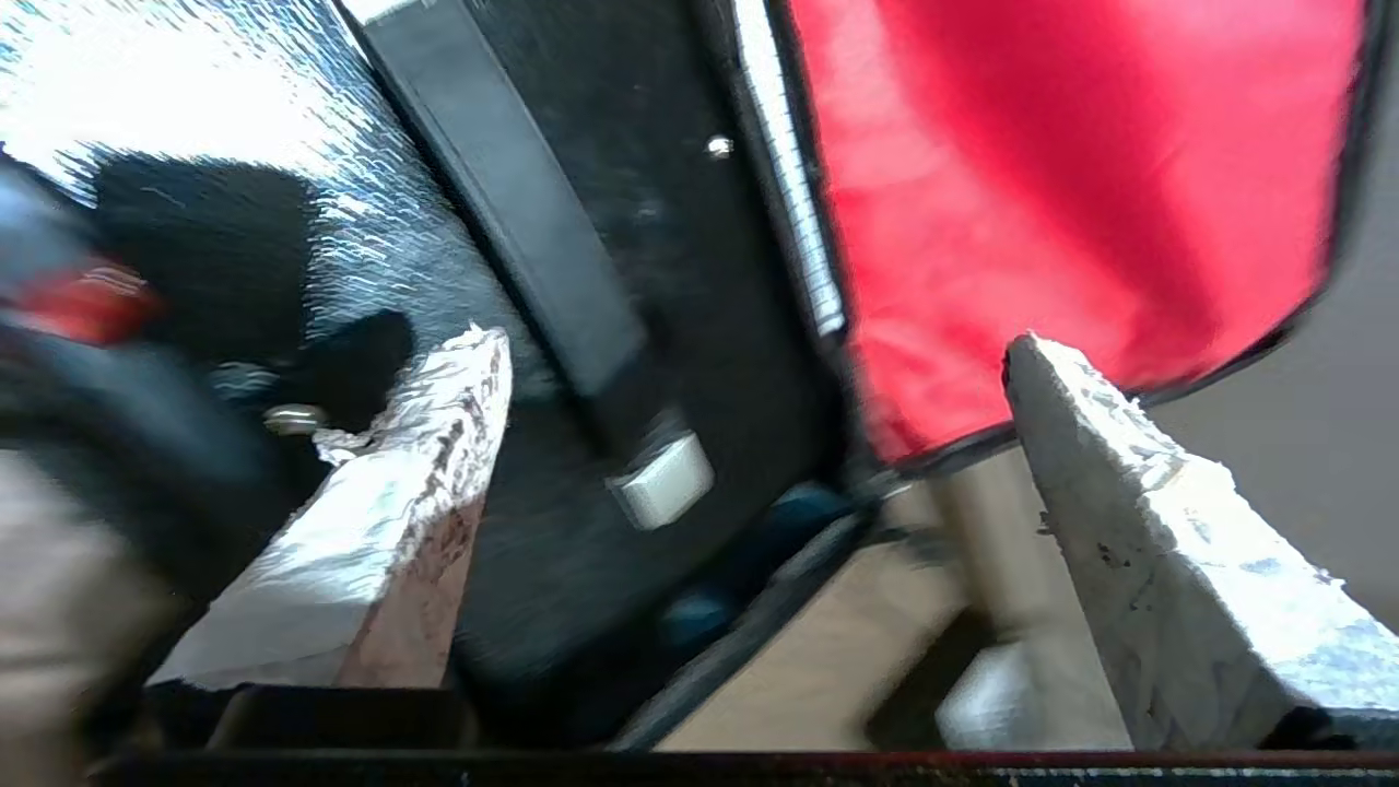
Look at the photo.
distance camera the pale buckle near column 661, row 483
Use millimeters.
246

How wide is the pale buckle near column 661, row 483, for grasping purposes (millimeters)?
34

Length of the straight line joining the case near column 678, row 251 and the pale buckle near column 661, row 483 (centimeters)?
7.9

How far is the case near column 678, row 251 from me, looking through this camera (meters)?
0.235

